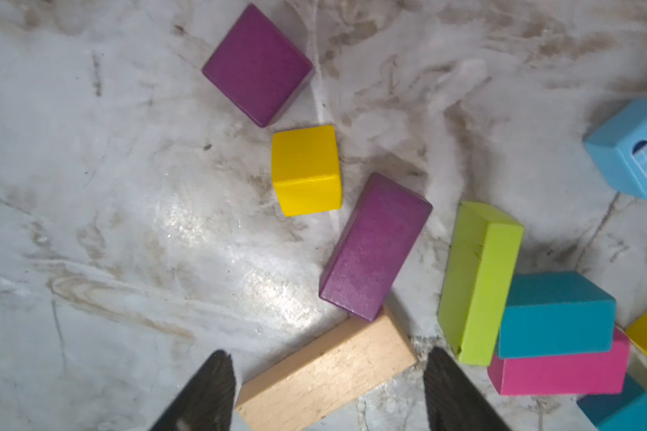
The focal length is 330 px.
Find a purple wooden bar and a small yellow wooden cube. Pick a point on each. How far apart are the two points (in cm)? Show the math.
Purple wooden bar: at (375, 246), depth ≈ 14.9 cm
Small yellow wooden cube: at (306, 170), depth ≈ 14.0 cm
Gap in the image plane ≈ 4.3 cm
Depth gap = 14.9 − 14.0 = 0.9 cm
Total distance = √(gap in the image plane² + depth gap²) = √(4.3² + 0.9²) = 4.4 cm
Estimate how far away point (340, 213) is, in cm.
16.1
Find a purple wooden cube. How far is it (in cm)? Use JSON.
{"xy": [256, 65], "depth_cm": 11.9}
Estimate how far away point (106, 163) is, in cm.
15.6
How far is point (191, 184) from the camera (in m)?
0.16
